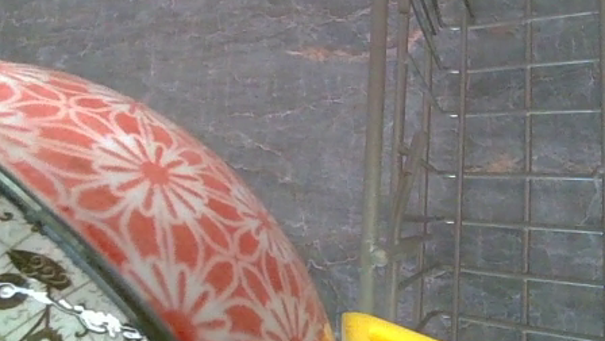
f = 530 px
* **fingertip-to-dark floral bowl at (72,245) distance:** 5.7 centimeters
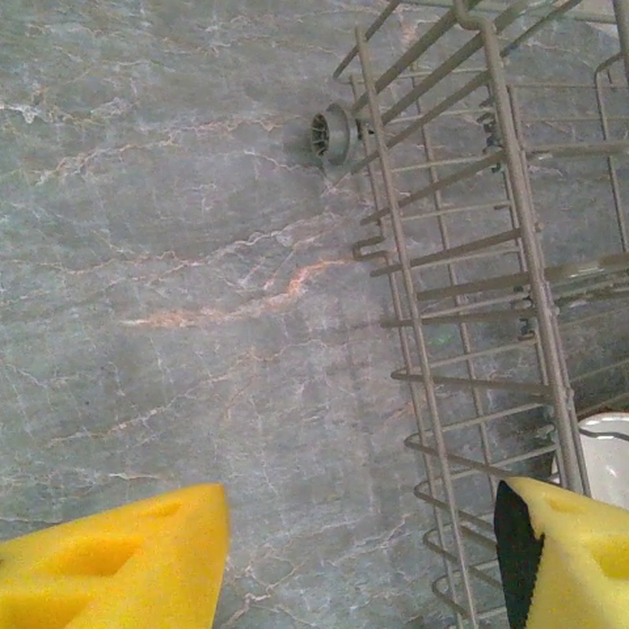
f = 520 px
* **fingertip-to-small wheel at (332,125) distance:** 24.3 centimeters
